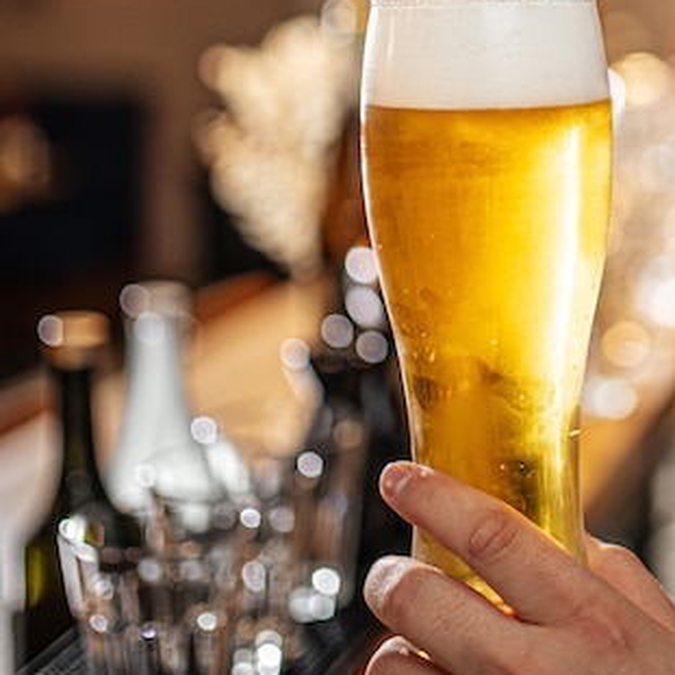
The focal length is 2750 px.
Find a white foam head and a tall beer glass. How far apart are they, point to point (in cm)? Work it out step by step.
White foam head: at (482, 44), depth: about 91.5 cm
Tall beer glass: at (489, 228), depth: about 90.7 cm
Difference across the image: about 6.1 cm
Depth difference = 91.5 - 90.7 = 0.8 cm
Total distance = sqrt(difference across the image^2 + depth difference^2) = sqrt(6.1^2 + 0.8^2) = 6.2 cm
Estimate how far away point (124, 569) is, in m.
1.05
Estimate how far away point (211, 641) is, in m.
1.06
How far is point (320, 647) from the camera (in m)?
1.16
